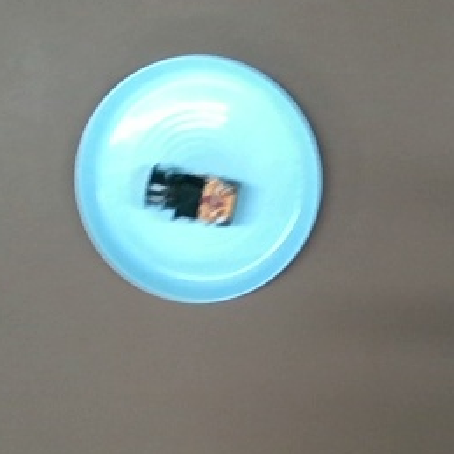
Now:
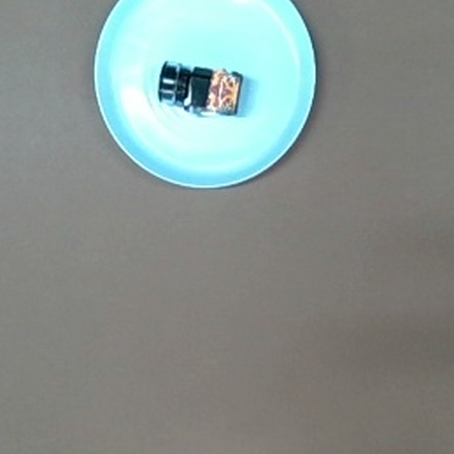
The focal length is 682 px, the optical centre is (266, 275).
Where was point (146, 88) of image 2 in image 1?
[132, 192]
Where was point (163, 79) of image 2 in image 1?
[151, 185]
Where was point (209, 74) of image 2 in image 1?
[201, 183]
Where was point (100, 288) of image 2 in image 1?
[75, 396]
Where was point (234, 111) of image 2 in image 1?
[227, 223]
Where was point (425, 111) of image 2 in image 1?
[439, 232]
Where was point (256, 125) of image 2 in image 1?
[253, 237]
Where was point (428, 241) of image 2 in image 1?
[433, 370]
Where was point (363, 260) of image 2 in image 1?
[361, 385]
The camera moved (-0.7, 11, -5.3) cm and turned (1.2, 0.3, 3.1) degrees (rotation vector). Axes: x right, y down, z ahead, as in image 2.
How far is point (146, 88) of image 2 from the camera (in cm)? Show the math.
Same point in image 1: (132, 192)
Lens distortion: small
Without the rotation = (132, 192) rotated by (-1.2, -0.3, -3.1) degrees = (125, 214)
Parallax in y = 214 - 88 = 126 px
Pixels from centre = 214 - 275 = -61 px
Depth = (focal length * move down - pixels from centre * move ahead) / parallax = (682 * 11 - (-61) * (-5.3)) / 126 = (7502 - 323.3) / 126 = 7178.7 / 126 = 57.0 cm
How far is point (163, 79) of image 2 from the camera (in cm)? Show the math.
Same point in image 1: (151, 185)
Lens distortion: small
Without the rotation = (151, 185) rotated by (-1.2, -0.3, -3.1) degrees = (143, 206)
Parallax in y = 206 - 79 = 127 px
Pixels from centre = 206 - 275 = -69 px
Depth = (focal length * move down - pixels from centre * move ahead) / parallax = (682 * 11 - (-69) * (-5.3)) / 127 = (7502 - 365.7) / 127 = 7136.3 / 127 = 56.2 cm
